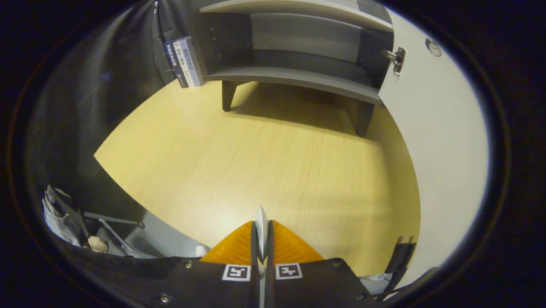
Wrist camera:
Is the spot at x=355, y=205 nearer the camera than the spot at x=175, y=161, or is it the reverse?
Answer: the spot at x=355, y=205
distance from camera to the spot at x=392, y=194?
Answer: 236 mm
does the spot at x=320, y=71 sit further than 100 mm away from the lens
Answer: yes
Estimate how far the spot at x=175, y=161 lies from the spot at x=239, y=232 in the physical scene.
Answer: 260 mm
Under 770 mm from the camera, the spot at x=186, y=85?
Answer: yes
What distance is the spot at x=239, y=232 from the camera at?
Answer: 113 mm
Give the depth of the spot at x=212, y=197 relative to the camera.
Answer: 242 mm
